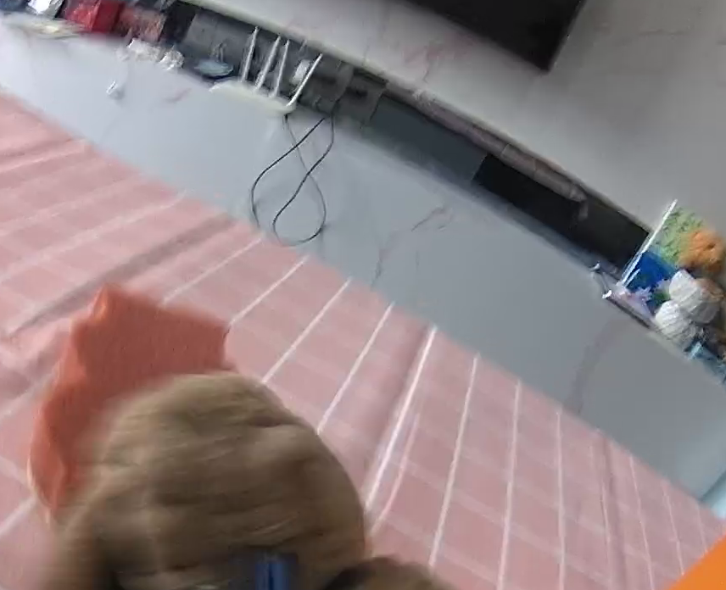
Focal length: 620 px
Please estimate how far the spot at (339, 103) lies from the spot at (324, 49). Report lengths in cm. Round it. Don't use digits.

sixteen centimetres

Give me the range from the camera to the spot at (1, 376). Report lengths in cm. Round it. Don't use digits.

twenty-four centimetres

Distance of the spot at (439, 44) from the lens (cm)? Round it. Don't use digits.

one hundred fifty-six centimetres

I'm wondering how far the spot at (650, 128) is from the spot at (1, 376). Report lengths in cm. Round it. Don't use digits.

one hundred sixty centimetres

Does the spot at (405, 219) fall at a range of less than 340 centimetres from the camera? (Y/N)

Y

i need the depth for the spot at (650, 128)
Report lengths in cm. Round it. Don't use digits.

one hundred forty-eight centimetres

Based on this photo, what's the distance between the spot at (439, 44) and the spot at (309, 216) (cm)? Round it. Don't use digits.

fifty-eight centimetres

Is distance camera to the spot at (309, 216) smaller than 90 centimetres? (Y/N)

N

